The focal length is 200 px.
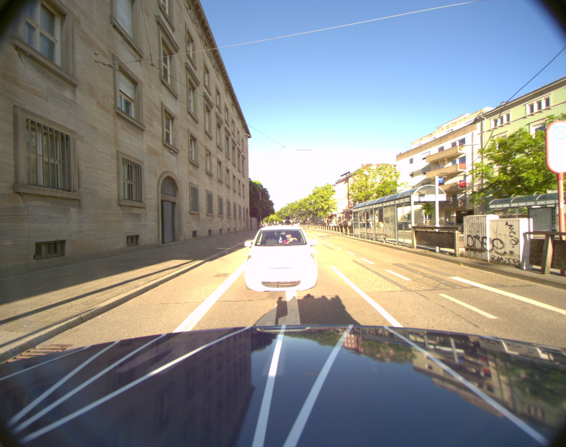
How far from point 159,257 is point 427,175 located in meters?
43.4

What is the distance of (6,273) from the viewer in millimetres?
5296

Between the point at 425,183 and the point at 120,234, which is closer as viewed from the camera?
the point at 120,234

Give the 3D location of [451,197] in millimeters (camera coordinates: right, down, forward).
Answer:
(27240, -4532, 32295)

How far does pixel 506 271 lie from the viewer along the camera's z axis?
553cm

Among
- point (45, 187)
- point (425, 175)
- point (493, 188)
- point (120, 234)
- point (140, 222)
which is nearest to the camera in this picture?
point (45, 187)

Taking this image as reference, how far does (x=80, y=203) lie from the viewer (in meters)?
7.27

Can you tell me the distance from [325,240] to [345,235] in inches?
166

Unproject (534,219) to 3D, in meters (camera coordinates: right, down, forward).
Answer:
(17.79, -0.48, 14.13)

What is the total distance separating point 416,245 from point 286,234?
7255 mm

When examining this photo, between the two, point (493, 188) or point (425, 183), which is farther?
point (425, 183)

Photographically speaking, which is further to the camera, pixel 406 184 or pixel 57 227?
pixel 406 184

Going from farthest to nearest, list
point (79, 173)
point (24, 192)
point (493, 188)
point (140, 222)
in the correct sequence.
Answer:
point (493, 188) > point (140, 222) > point (79, 173) > point (24, 192)

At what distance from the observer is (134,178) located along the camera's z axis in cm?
1013

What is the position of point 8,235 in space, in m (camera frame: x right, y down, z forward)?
(-7.41, 0.27, 5.35)

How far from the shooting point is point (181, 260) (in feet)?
29.1

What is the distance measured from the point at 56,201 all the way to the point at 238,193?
84.3 feet

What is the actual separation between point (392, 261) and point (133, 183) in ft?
41.6

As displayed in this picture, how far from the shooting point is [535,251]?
5.00 meters

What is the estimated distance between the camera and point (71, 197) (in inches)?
269

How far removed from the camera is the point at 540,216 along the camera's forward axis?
13.8 m

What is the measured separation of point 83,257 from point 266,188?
183 ft

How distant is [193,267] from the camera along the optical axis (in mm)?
7751
